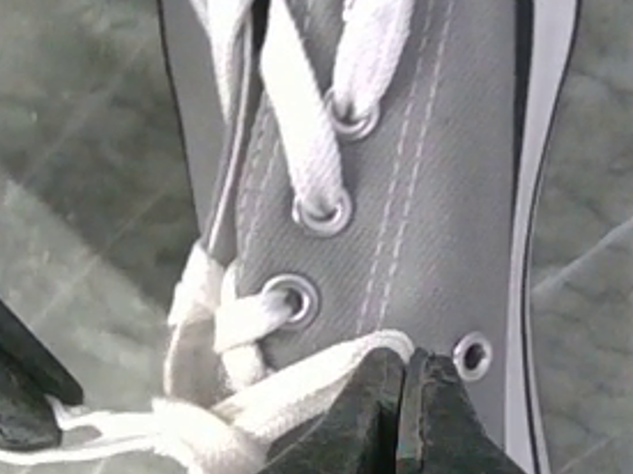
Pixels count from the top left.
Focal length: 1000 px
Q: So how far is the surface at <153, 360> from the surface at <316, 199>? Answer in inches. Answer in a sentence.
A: In the real scene, the surface at <153, 360> and the surface at <316, 199> are separated by 4.5 in, point to point.
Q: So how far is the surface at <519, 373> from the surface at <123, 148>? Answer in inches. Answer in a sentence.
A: In the real scene, the surface at <519, 373> and the surface at <123, 148> are separated by 4.6 in, point to point.
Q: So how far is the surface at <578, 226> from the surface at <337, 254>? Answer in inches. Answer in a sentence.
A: In the real scene, the surface at <578, 226> and the surface at <337, 254> are separated by 2.3 in, point to point.
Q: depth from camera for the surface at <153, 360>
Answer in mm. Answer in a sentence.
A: Along the camera's viewing axis, the surface at <153, 360> is 261 mm out.
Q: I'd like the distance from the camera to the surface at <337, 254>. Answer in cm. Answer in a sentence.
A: The estimated depth of the surface at <337, 254> from the camera is 16.2 cm.
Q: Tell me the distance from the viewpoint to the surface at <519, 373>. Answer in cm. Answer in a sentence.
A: The camera is separated from the surface at <519, 373> by 19.0 cm.
